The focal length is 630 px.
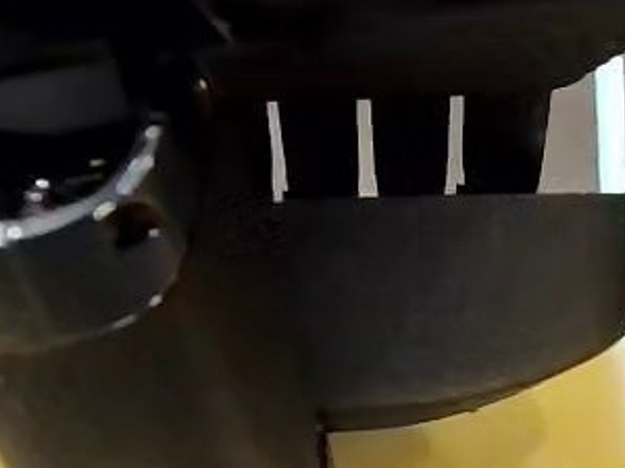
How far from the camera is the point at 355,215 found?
0.239 feet

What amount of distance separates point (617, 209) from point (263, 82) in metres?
0.062

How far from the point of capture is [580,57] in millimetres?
70

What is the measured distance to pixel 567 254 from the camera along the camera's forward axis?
87 mm

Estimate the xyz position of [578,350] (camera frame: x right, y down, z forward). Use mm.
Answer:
(39, 17, 89)

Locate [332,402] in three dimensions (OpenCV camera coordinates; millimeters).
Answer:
(2, 20, 73)

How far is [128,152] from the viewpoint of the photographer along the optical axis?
5.5cm

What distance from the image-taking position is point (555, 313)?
0.086 meters

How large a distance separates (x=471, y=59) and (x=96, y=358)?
0.158ft

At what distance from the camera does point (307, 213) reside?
0.232 feet

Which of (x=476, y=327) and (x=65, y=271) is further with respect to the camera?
(x=476, y=327)

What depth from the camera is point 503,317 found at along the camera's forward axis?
0.267 ft

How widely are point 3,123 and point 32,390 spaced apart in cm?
2.4

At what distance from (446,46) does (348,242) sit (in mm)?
24

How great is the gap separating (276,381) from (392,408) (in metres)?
0.019

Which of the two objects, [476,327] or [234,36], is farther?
[476,327]

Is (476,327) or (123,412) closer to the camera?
(123,412)

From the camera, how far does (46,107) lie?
0.188 ft

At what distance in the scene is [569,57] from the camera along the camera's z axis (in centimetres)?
7.0

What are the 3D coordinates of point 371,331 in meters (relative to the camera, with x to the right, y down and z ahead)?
(0.007, 0.012, 0.074)
